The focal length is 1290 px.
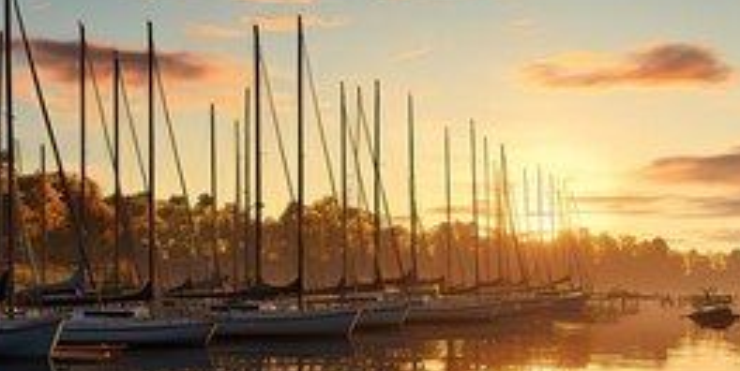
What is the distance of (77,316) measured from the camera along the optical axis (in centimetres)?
6272

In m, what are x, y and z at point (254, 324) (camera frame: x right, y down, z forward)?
(-6.25, 7.59, 70.45)

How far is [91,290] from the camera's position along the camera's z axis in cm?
7045

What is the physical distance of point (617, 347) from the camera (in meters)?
69.0

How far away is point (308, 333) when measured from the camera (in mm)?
71898

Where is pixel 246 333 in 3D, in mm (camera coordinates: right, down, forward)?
(-6701, 8037, 70323)

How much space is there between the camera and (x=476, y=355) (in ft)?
196

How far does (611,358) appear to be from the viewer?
5813 cm

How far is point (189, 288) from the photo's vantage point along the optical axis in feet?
244

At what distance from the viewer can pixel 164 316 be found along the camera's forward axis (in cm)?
6596

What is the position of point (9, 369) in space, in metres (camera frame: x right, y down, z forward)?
(-13.32, 6.85, 48.35)

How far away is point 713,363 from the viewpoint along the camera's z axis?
5387cm
